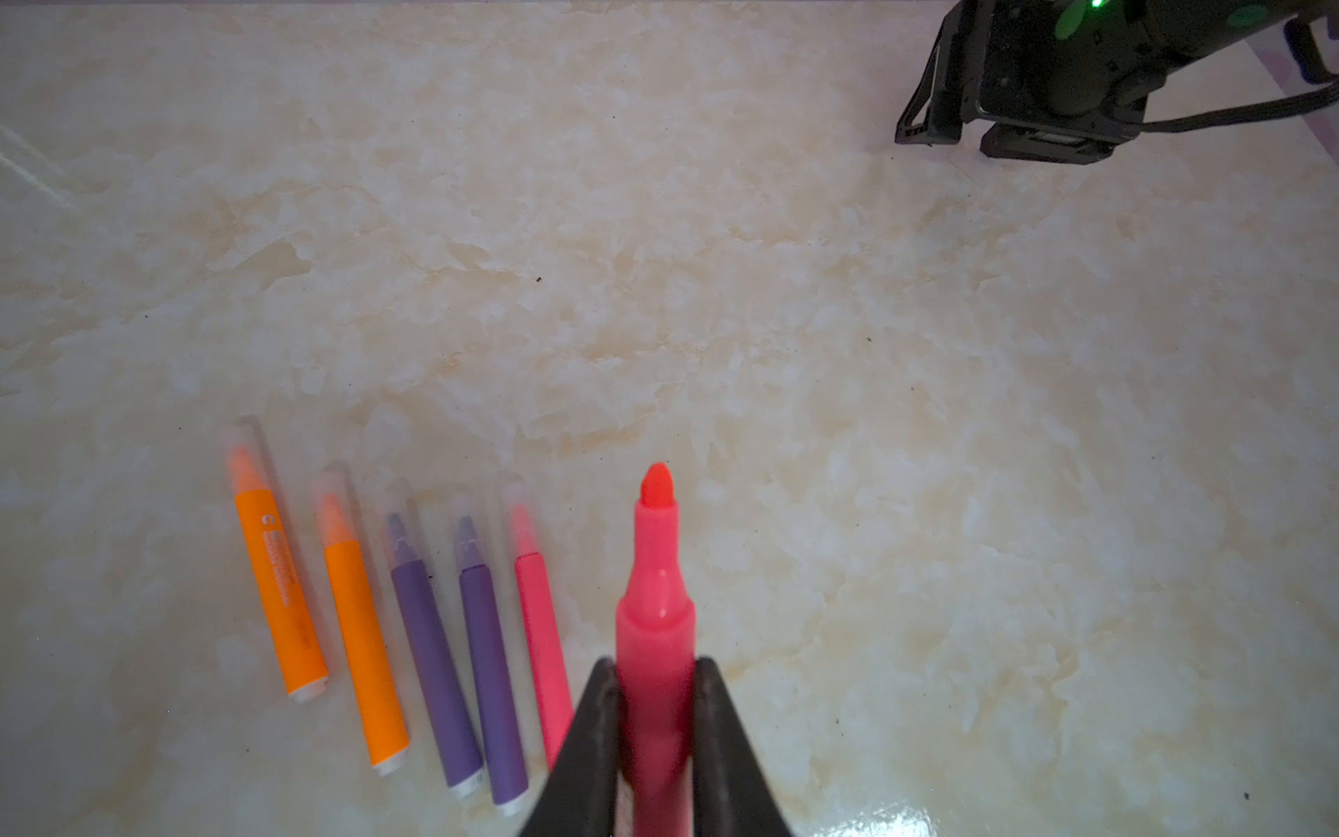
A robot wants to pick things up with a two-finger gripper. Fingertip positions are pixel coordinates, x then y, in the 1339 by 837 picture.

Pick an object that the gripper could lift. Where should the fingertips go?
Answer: [[225, 565], [319, 507]]

